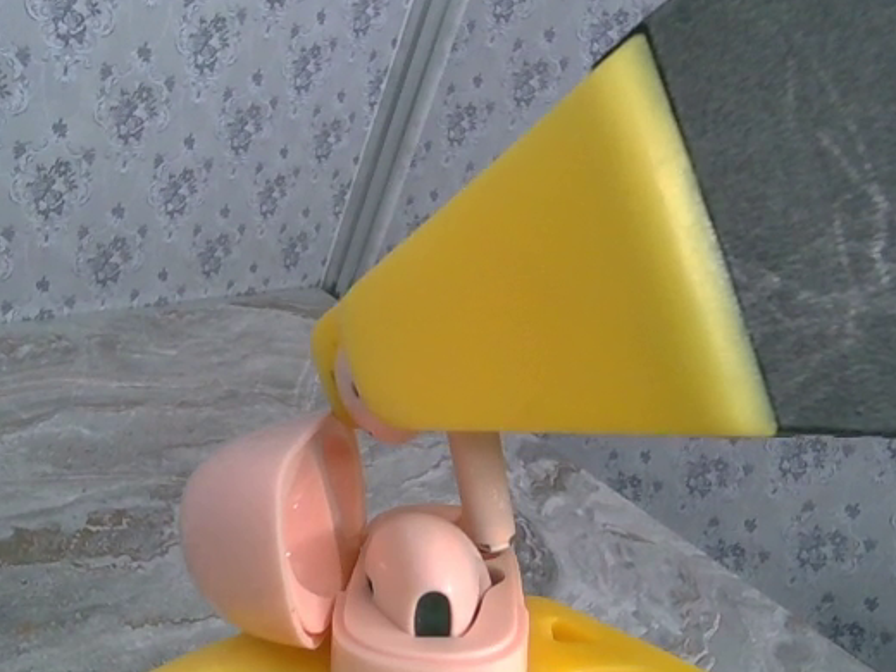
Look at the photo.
the earbud at pixel (428, 574) physical width: 1.2 cm
distance from camera to the earbud at pixel (428, 574): 6.1 cm
